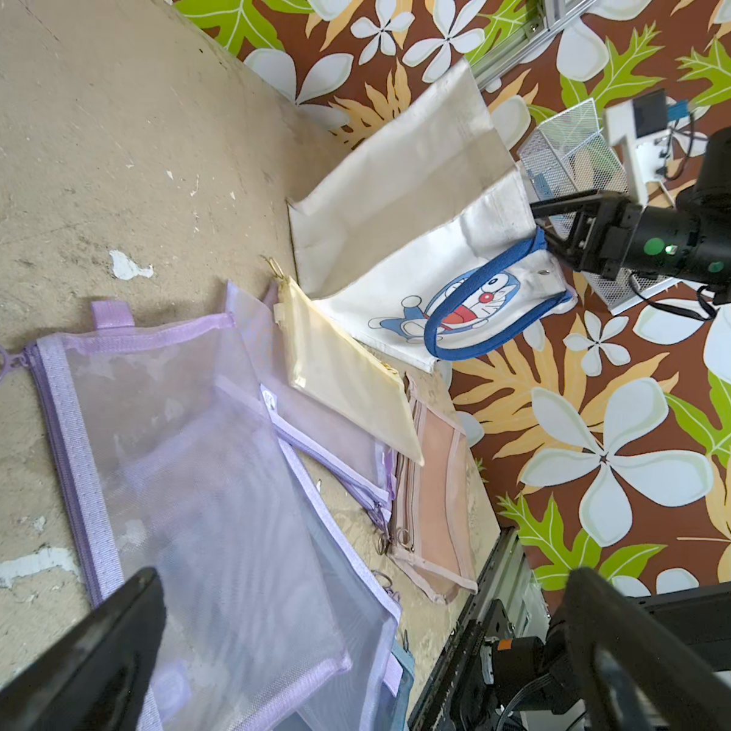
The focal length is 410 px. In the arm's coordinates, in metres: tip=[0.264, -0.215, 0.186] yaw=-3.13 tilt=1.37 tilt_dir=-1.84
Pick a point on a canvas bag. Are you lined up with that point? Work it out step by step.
Canvas bag: pixel (415, 214)
Spot straight below the gripper: (35, 673)
Gap right in the image ≈ 0.104 m
Gap up in the image ≈ 0.342 m
Image right, in the arm's axes = (cos(yaw), sin(yaw)) = (cos(-3.13), sin(-3.13)) = (-1.000, -0.012)
Image up, in the arm's axes = (-sin(yaw), cos(yaw)) = (0.012, -1.000)
Move = gap right * image right + gap up * image up = 0.104 * (-1.000, -0.012) + 0.342 * (0.012, -1.000) = (-0.100, -0.343) m
Target = tip + move = (0.264, -0.215) + (-0.100, -0.343) = (0.164, -0.558) m
Length of the move = sqrt((-0.100)^2 + (-0.343)^2) = 0.357 m
Lined up (within 0.02 m)? 0.357 >= 0.02, so no
